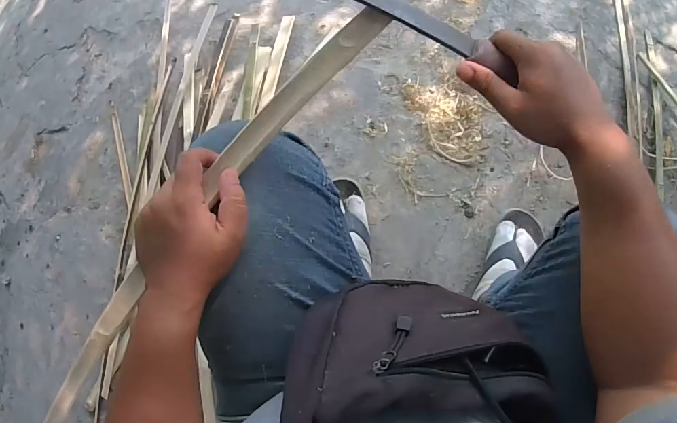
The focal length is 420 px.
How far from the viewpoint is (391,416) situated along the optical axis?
27.3 centimetres

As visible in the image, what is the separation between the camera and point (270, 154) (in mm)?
376

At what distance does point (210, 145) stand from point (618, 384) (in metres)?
0.426

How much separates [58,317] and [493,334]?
0.871 m

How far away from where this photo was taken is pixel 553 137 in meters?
0.304

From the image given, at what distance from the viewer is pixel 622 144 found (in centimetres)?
27.8

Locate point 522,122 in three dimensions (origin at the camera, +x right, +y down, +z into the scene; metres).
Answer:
(0.150, -0.076, 0.316)

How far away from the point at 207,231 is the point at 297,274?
3.82 inches

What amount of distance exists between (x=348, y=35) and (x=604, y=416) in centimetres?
39.1

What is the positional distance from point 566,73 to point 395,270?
50.7 centimetres

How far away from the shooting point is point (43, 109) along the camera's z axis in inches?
34.50

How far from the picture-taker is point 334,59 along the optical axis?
13.44 inches

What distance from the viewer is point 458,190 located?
75.1 centimetres

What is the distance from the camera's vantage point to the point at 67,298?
2.487ft

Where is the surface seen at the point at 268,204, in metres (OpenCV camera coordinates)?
(-0.062, -0.006, 0.366)

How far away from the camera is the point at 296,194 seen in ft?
1.261

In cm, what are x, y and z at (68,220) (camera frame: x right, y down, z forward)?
(-60.7, 0.7, 79.8)
